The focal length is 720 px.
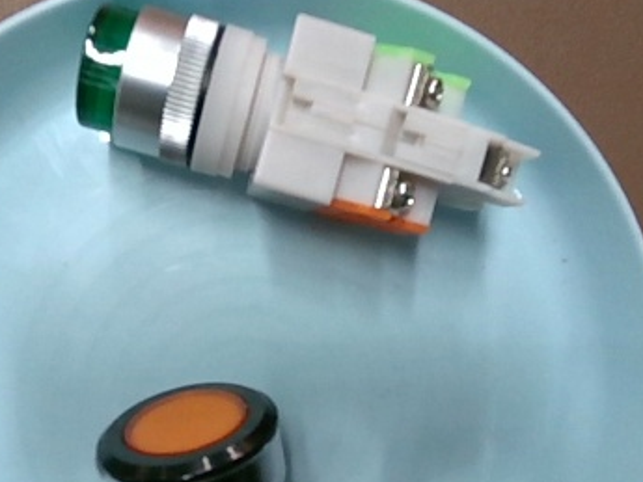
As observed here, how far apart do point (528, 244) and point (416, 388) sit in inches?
1.61

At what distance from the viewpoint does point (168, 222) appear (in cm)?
15.7

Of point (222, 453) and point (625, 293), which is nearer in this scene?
point (222, 453)

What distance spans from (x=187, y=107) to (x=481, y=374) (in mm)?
90

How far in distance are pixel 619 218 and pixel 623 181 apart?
0.02 meters

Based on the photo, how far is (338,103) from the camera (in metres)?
0.13

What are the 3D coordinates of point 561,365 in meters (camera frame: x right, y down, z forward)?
(0.055, 0.029, 0.169)

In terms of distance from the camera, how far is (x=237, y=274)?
16.0 cm

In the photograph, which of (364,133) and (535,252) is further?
(535,252)

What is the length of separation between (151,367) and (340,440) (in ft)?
0.15

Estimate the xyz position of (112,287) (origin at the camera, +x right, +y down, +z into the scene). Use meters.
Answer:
(-0.046, 0.010, 0.156)

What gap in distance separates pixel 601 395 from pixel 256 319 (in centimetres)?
8.1

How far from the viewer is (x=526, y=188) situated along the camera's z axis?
160 mm

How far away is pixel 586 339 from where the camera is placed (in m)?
0.17

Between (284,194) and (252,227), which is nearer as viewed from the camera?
(284,194)

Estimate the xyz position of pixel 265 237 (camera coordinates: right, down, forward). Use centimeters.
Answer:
(-1.3, -0.1, 16.1)

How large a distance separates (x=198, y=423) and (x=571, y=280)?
8.9cm

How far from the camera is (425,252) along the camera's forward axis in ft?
0.54

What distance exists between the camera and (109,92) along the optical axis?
0.13 meters

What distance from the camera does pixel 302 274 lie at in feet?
0.53

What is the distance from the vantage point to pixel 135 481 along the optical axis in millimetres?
119
